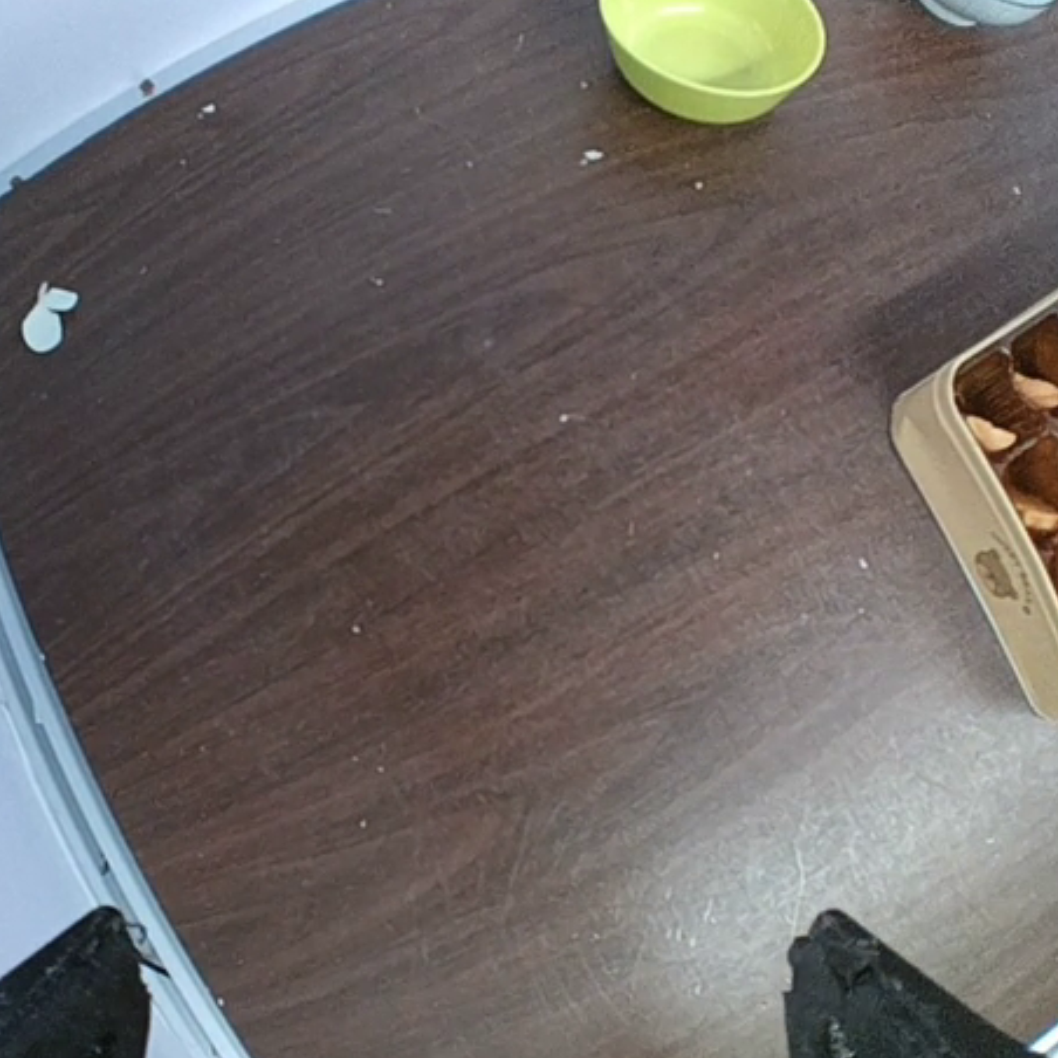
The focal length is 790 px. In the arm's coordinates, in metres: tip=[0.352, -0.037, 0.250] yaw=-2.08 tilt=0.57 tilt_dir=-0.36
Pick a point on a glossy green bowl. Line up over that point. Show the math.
Glossy green bowl: at (715, 45)
Going straight down, the gripper lands at: (518, 760)
Error right in the image ≈ 0.115 m
Error up in the image ≈ 0.364 m
Image right, in the arm's axes = (cos(yaw), sin(yaw)) = (cos(-2.08), sin(-2.08)) = (-0.487, -0.873)
Image up, in the arm's axes = (-sin(yaw), cos(yaw)) = (0.873, -0.487)
Move = error right × image right + error up × image up = 0.115 × (-0.487, -0.873) + 0.364 × (0.873, -0.487) = (0.262, -0.278) m
Target = tip + move = (0.352, -0.037) + (0.262, -0.278) = (0.614, -0.315) m
Length of the move = √(0.262² + (-0.278)²) = 0.382 m
Lined up to begin with (within 0.02 m)? 0.382 ≥ 0.02, so no
